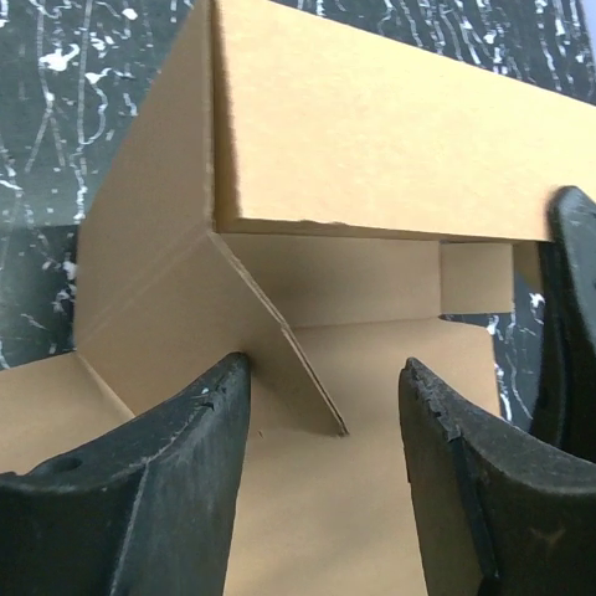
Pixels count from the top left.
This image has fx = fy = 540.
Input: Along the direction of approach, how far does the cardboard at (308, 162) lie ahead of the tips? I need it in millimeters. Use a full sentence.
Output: The axial distance from the jaws to the cardboard at (308, 162) is 32 mm.
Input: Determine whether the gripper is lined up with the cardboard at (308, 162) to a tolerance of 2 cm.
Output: no
